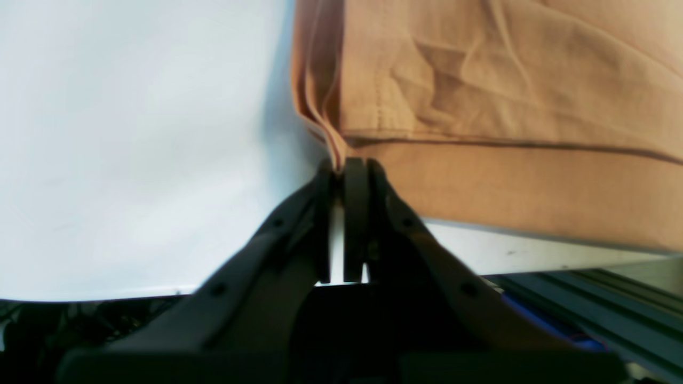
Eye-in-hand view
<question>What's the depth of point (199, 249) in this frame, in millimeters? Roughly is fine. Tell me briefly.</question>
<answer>Estimated at 114 millimetres.</answer>
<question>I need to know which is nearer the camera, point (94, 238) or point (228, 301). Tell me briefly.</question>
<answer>Point (228, 301), I think.</answer>
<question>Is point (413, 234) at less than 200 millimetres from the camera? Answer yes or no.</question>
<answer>yes</answer>
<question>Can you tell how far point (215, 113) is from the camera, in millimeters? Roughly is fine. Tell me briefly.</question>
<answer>The camera is 110 millimetres from point (215, 113).</answer>
